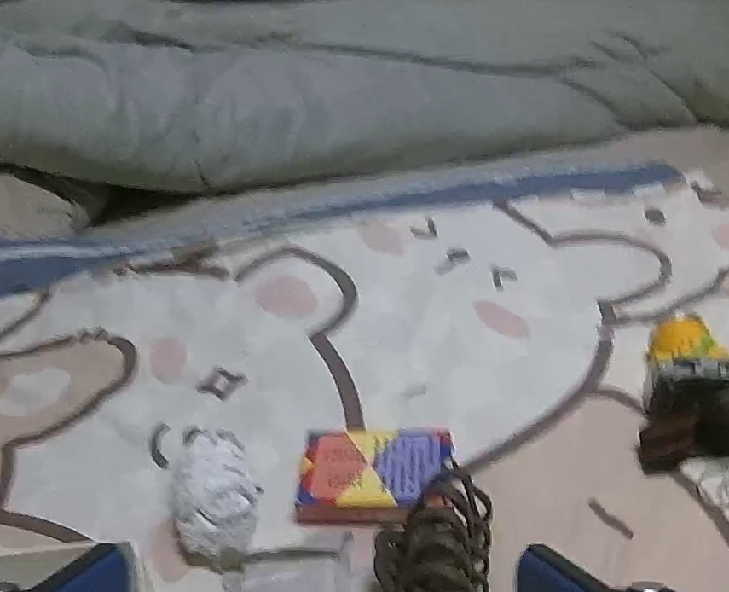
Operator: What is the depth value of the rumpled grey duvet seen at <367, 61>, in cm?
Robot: I'd estimate 75.9 centimeters.
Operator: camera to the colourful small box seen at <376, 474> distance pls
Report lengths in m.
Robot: I'd say 0.356 meters.
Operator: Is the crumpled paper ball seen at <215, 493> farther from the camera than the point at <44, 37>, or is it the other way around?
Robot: The point at <44, 37> is further away.
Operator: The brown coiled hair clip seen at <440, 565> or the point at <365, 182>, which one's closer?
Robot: It's the brown coiled hair clip seen at <440, 565>.
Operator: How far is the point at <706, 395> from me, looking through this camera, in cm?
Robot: It's about 36.6 centimeters away.
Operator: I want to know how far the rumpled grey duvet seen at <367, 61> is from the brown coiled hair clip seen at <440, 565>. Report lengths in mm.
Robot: About 644 millimeters, straight-line.
